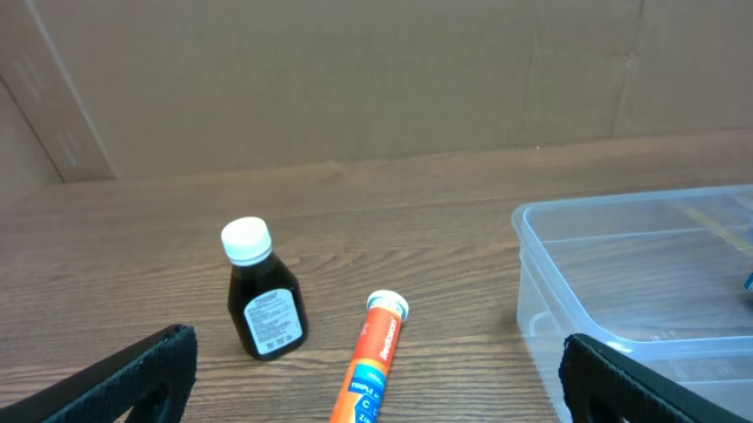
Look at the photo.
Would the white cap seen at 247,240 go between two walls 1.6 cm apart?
no

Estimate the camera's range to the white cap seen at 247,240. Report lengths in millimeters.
252 mm

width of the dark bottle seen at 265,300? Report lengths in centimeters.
4.7 cm

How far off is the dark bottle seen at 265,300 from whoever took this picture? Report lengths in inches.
10.5 in

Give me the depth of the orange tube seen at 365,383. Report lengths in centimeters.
24.0 cm

